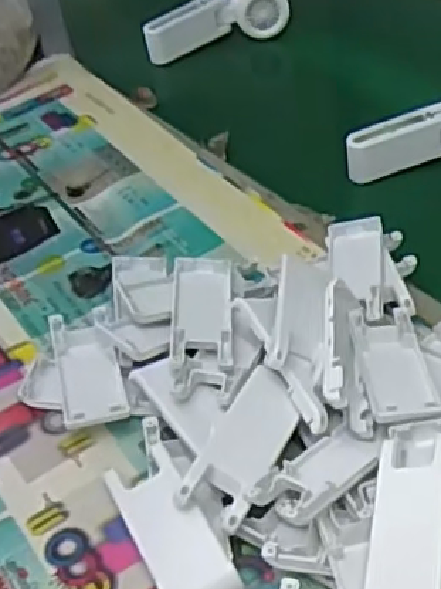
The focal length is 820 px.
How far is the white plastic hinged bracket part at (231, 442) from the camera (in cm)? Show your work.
Opposite edges: (278, 375), (184, 503)
Actual size ~ 8.9 cm
Size in the image = sqrt((278 - 184)**2 + (503 - 375)**2) = 159 px
Depth = focal length * actual size / size in the image = 820 * 8.9 / 159 = 45.9 cm
